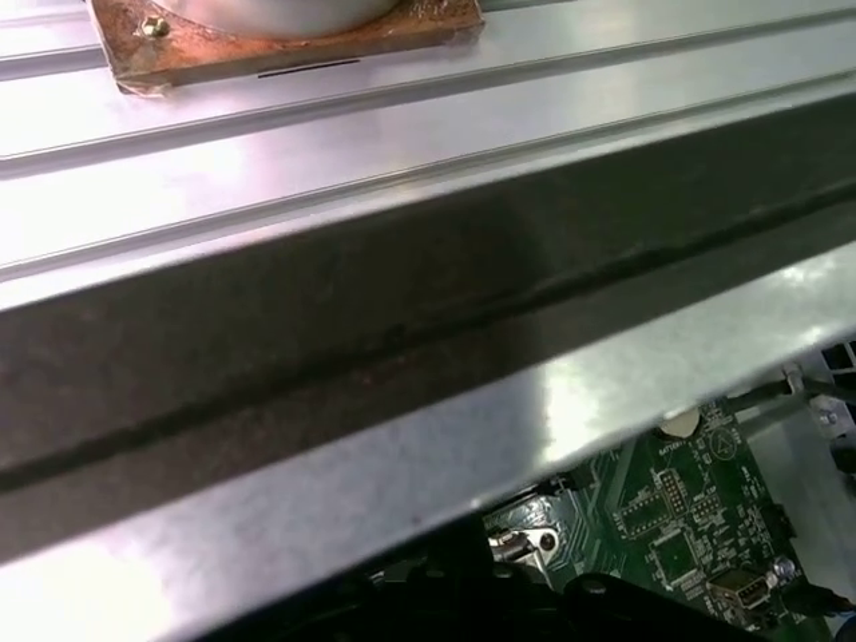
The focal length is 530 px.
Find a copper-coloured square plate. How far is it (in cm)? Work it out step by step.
Pixel: (185, 52)
Edges: (103, 46), (428, 46)
Apparent size = 428 - 103 = 325 px
Actual size ≈ 13.1 cm
Distance = focal length × actual size / apparent size = 530 × 13.1 / 325 = 21.4 cm
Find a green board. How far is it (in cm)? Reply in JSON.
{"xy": [670, 514], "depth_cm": 19.6}
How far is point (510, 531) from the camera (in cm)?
17.8
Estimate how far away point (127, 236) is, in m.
0.193
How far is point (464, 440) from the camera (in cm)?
3.1
